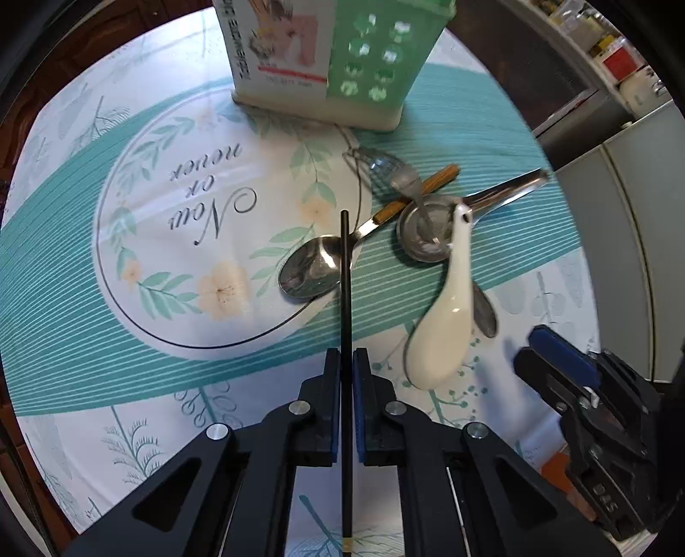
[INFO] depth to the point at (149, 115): 136 millimetres
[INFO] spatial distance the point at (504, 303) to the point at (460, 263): 56 millimetres
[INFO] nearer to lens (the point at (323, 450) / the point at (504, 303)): the point at (323, 450)
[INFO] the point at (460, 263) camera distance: 144 millimetres
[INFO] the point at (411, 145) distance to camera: 165 millimetres
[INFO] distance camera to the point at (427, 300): 152 millimetres
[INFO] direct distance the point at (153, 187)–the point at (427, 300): 192 millimetres
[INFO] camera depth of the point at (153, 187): 132 millimetres
